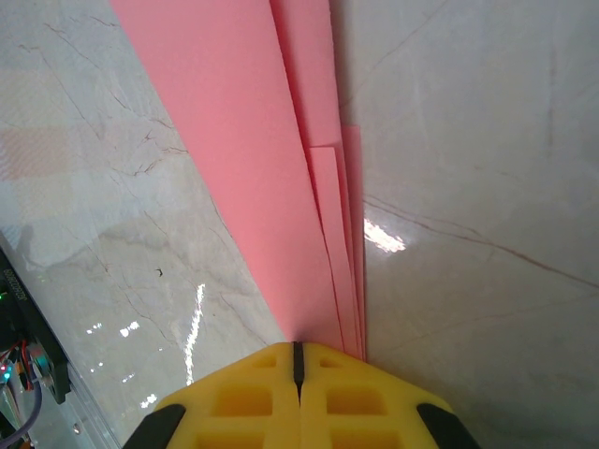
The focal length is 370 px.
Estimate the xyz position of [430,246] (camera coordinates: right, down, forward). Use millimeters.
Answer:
(24, 4, 64)

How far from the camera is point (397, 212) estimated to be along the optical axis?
0.067 m

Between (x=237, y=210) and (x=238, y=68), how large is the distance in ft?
0.110

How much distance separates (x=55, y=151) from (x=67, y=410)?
0.294 metres

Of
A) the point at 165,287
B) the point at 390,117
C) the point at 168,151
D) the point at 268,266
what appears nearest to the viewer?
the point at 390,117

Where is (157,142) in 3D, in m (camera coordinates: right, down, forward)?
(-0.043, -0.026, 0.115)

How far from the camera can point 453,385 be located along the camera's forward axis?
0.069 m

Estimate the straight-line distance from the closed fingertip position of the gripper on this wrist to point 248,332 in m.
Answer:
0.023

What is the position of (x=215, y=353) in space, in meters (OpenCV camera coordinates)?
(-0.027, 0.044, 0.127)

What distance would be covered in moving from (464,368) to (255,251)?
5.3 centimetres

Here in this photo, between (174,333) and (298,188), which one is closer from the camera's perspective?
(298,188)

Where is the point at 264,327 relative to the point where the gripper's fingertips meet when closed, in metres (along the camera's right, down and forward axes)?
(-0.010, -0.006, 0.011)

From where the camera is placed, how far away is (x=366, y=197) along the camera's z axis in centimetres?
7.0

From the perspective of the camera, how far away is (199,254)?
116 millimetres

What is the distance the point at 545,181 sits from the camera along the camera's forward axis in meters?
0.050

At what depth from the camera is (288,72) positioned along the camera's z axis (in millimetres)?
70

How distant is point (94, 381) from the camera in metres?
0.257

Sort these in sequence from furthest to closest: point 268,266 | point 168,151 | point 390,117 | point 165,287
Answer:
point 165,287 > point 168,151 > point 268,266 > point 390,117

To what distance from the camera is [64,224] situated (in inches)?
8.03

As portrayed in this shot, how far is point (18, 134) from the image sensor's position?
217mm

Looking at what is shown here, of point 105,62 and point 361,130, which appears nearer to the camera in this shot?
point 361,130

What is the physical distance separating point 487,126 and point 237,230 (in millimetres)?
63

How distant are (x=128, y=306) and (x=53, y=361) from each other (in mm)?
190

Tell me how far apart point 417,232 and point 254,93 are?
0.044 m

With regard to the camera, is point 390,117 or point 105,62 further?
point 105,62

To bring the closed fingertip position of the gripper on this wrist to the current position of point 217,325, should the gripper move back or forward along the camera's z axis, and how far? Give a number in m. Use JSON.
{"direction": "forward", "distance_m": 0.028}

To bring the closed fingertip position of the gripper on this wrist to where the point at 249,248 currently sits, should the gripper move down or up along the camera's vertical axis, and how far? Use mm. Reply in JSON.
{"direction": "up", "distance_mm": 29}
